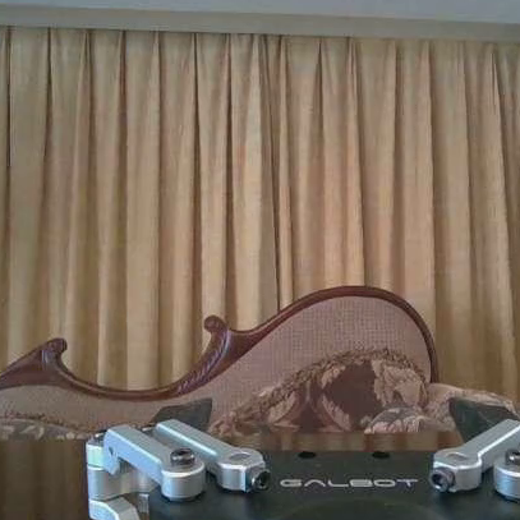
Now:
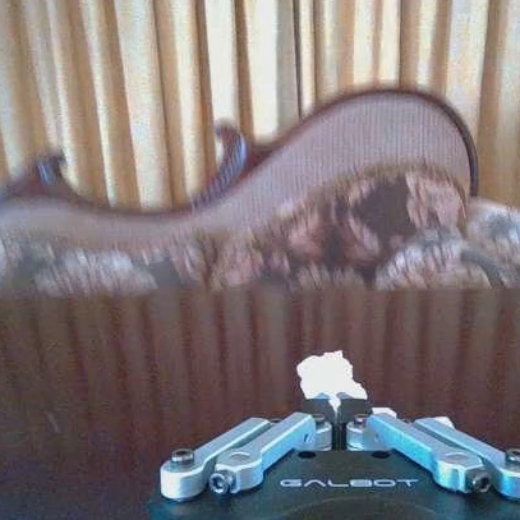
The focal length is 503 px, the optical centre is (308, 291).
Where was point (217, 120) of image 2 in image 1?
[206, 315]
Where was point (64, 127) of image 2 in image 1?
[67, 320]
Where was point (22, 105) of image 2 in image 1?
[32, 300]
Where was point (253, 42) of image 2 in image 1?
[240, 252]
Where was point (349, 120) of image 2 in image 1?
[321, 315]
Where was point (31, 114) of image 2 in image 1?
[38, 307]
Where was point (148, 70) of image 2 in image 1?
[149, 273]
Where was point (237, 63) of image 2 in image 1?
[225, 268]
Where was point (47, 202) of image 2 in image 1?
[45, 383]
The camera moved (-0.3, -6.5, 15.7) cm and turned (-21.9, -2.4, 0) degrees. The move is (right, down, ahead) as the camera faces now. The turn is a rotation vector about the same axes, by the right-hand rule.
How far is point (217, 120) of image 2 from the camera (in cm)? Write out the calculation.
Match in image 1: (206, 315)
Lens distortion: small
Without the rotation = (206, 315) rotated by (21.9, 2.4, 0) degrees = (223, 117)
Disparity in x = 223 - 217 = 6 px, too small to triangulate
Depth: about 203.0 cm
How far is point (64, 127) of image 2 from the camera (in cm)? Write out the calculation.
Match in image 1: (67, 320)
Lens distortion: small
Without the rotation = (67, 320) rotated by (21.9, 2.4, 0) degrees = (81, 123)
Disparity in x = 81 - 64 = 17 px
Pixels from centre = 81 - 308 = -227 px
Depth = (focal length * move right - pixels from centre * move ahead) / disparity = (503 * (-0.3) - (-227) * 15.7) / 17 = (-150.9 - (-3563.9)) / 17 = 3413 / 17 = 200.8 cm
